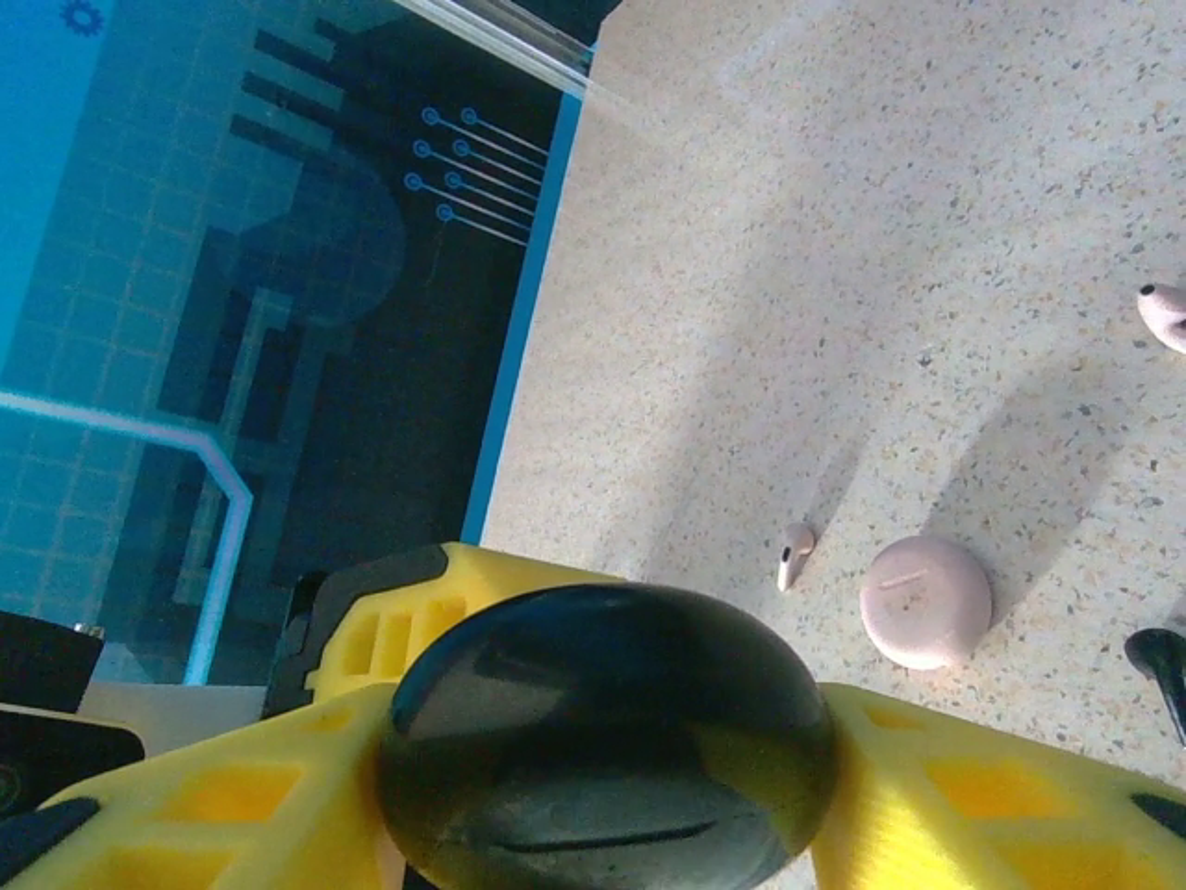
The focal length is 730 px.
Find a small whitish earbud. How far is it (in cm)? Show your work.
Position in the image: (801, 538)
Edge pixels: (782, 591), (807, 525)
Size in the image = √((807 - 782)² + (591 - 525)²) = 71 px
Physical size ≈ 3.4 cm
Depth = focal length · physical size / size in the image = 730 · 3.4 / 71 = 35.0 cm
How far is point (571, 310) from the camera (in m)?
0.644
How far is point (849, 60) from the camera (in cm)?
40.1
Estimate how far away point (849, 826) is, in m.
0.077
